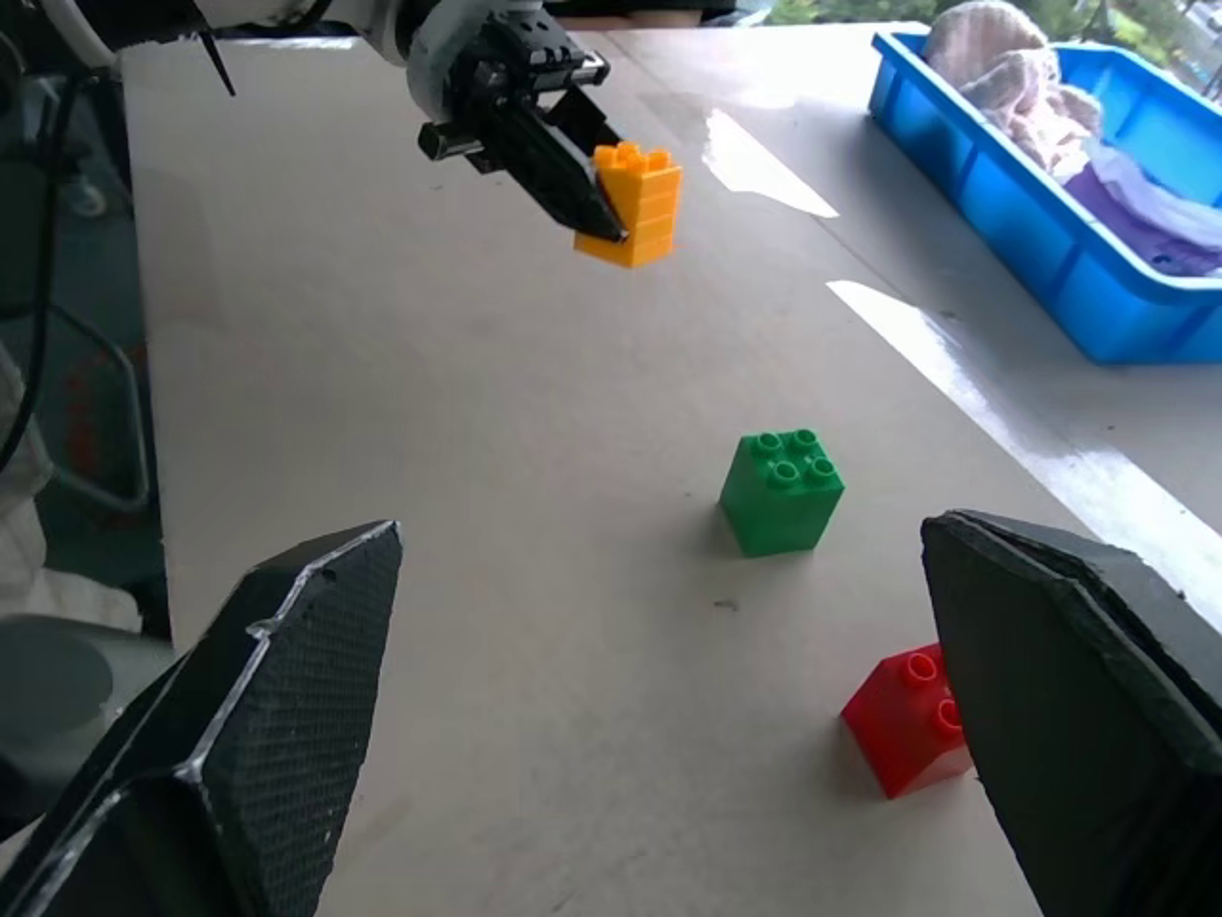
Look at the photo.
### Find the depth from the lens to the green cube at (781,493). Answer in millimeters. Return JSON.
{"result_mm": 269}

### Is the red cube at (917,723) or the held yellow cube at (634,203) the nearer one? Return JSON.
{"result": "red cube"}

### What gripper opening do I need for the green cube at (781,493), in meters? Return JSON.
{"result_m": 0.049}

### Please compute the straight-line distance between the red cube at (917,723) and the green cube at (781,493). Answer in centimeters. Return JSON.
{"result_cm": 8.7}

